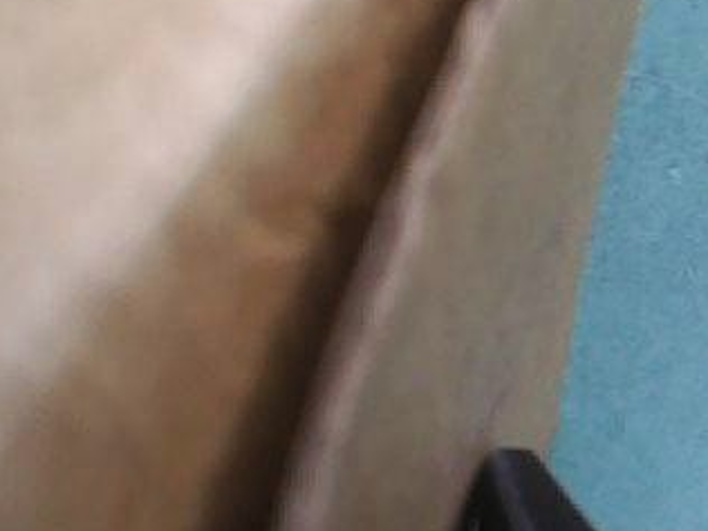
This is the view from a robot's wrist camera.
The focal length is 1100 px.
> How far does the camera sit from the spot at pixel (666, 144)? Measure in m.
That's 0.249 meters.
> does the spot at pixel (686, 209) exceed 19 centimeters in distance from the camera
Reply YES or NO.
YES.
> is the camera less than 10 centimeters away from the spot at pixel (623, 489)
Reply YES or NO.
NO.
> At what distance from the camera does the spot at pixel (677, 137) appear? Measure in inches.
Depth: 9.8 inches.
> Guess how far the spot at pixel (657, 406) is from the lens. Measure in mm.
Somewhere near 229 millimeters.
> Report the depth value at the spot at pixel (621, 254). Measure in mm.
That's 241 millimeters.
